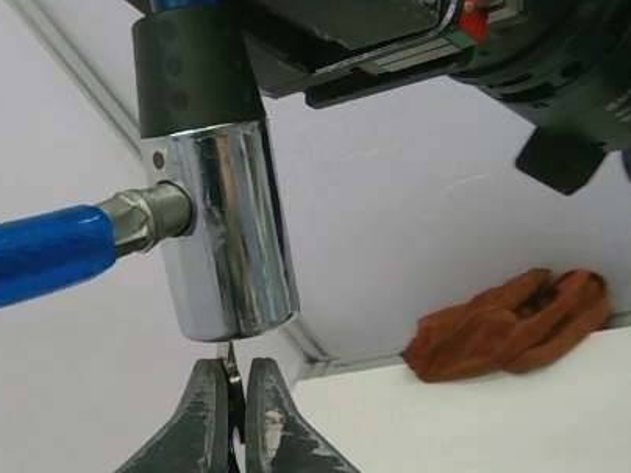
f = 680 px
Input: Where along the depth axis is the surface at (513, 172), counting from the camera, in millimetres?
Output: About 735 mm.
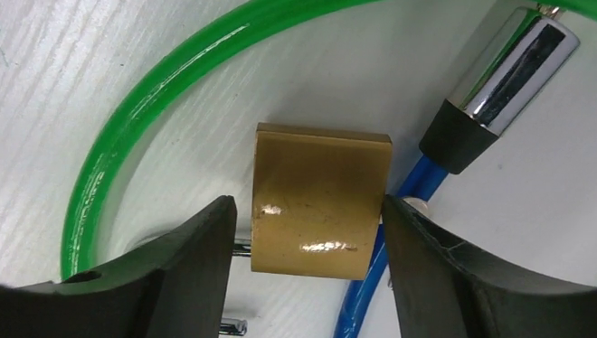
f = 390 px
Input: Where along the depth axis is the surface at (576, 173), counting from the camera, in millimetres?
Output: About 175 mm.
